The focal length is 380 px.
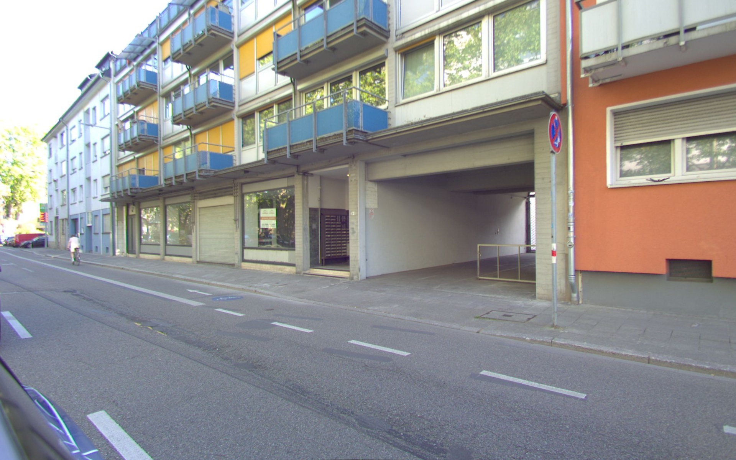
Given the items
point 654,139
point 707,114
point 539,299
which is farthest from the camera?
point 539,299

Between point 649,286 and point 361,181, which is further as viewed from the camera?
point 361,181

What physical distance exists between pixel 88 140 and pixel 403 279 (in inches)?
1302

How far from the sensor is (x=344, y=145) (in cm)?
983

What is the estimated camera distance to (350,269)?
12209mm

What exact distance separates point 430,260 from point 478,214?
4303 mm

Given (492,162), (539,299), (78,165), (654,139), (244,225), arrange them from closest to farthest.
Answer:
(654,139)
(539,299)
(492,162)
(244,225)
(78,165)

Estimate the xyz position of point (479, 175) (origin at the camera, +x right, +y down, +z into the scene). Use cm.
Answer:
(426, -188, 1388)

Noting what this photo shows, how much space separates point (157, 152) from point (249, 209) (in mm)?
9554

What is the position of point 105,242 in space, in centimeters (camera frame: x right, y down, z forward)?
(-1892, 101, 2815)

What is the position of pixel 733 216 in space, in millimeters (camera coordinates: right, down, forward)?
(5407, -181, 5579)

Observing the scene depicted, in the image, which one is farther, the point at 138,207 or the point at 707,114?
the point at 138,207

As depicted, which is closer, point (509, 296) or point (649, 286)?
point (649, 286)

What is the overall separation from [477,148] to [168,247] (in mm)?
17634

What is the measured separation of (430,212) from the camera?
45.5ft

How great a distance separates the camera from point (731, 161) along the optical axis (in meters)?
5.89

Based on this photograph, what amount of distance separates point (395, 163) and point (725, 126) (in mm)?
6685

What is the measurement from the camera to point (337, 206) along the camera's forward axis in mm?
14101

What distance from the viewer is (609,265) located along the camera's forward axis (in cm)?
661

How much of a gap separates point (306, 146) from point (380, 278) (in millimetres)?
4238

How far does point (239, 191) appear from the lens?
1537 cm

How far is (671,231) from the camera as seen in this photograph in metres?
6.05

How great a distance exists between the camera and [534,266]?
13.6 meters
